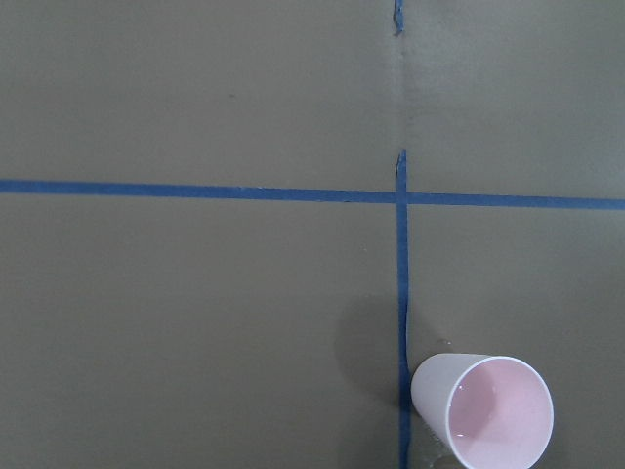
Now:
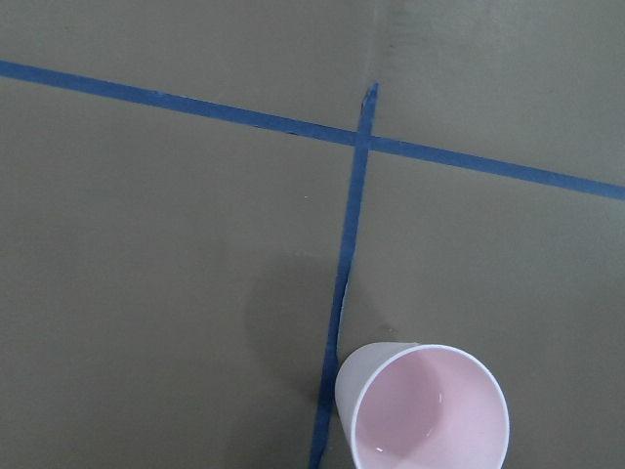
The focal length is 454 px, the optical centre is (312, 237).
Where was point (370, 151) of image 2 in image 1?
[408, 205]
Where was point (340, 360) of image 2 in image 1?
[411, 371]
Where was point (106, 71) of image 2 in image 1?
[199, 177]
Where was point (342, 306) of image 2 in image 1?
[406, 330]
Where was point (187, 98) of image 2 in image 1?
[264, 187]
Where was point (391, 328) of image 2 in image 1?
[445, 341]
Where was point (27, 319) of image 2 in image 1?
[175, 379]
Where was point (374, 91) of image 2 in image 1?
[404, 157]
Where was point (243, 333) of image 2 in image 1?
[336, 363]
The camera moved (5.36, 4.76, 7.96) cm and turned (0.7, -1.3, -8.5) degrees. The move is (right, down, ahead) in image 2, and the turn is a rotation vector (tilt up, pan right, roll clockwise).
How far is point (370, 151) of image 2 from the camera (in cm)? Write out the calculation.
In image 1: (408, 205)
Lens distortion: small
Without the rotation = (408, 205) rotated by (-0.7, 1.3, 8.5) degrees = (422, 226)
Parallax in y = 226 - 151 = 75 px
Pixels from centre = 226 - 237 = -11 px
Depth = (focal length * move down - pixels from centre * move ahead) / parallax = (454 * 4.76 - (-11) * 7.96) / 75 = (2161.04 - (-87.56)) / 75 = 2248.6 / 75 = 30.0 cm
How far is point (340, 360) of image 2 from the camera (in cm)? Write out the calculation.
In image 1: (411, 371)
Lens distortion: small
Without the rotation = (411, 371) rotated by (-0.7, 1.3, 8.5) degrees = (401, 392)
Parallax in x = 401 - 340 = 61 px
Pixels from centre = 401 - 312 = 89 px
Depth = (focal length * move right - pixels from centre * move ahead) / parallax = (454 * 5.36 - 89 * 7.96) / 61 = (2433.44 - 708.44) / 61 = 1725 / 61 = 28.3 cm
